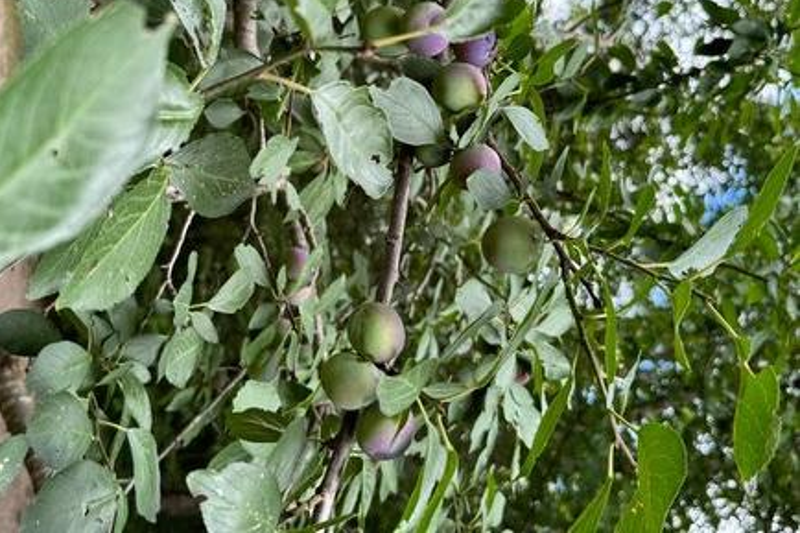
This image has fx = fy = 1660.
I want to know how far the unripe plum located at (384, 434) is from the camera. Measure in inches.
Around 27.2 inches.
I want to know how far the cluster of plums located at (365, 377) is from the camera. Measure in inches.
Around 27.4 inches.
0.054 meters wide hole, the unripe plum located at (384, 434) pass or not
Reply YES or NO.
YES.
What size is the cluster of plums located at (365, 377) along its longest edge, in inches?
Around 2.6 inches.
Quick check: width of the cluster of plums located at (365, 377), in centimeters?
Around 3.5 centimeters.
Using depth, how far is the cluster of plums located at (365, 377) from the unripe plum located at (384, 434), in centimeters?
Around 2.5 centimeters.
